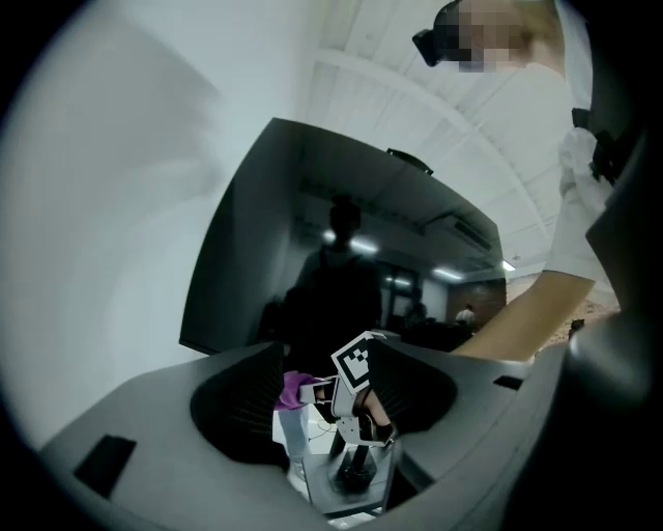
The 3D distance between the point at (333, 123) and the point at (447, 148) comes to 4.1 feet.
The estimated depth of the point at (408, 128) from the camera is 3.9 feet.
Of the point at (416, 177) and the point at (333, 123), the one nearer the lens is the point at (416, 177).
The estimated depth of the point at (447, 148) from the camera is 4.0 feet.
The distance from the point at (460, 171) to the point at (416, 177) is 6.0 feet.
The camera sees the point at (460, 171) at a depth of 4.7 feet.
